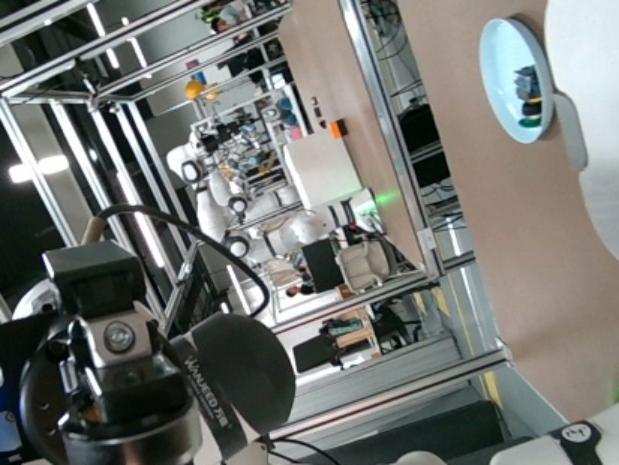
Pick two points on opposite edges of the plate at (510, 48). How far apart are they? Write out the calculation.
Actual size ~ 17.9 cm
Opposite edges: (502, 18), (532, 141)
Size in the image = sqrt((532 - 502)**2 + (141 - 18)**2) = 127 px
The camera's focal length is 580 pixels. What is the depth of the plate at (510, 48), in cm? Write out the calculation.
Distance from the camera = focal length * actual size / size in the image = 580 * 17.9 / 127 = 81.7 cm
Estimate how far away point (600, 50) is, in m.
0.38
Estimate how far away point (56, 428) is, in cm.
29.6
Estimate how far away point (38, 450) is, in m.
0.30
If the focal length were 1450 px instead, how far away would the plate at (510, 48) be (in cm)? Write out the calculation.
Distance from the camera = focal length * actual size / size in the image = 1450 * 17.9 / 127 = 204.4 cm
